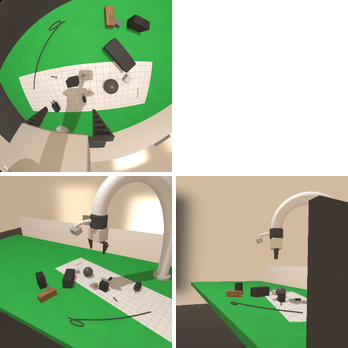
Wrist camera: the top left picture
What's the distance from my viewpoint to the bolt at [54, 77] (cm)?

About 30.8 centimetres.

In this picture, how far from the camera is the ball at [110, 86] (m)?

About 0.258 metres.

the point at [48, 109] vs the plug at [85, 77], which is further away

The point at [48, 109].

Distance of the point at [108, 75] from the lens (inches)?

About 11.6 inches.

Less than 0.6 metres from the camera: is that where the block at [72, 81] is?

Yep.

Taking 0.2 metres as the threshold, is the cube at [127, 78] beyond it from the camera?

Yep.

